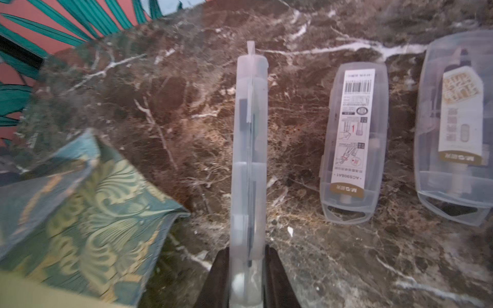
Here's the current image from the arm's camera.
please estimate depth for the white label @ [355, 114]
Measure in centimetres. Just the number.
15.5
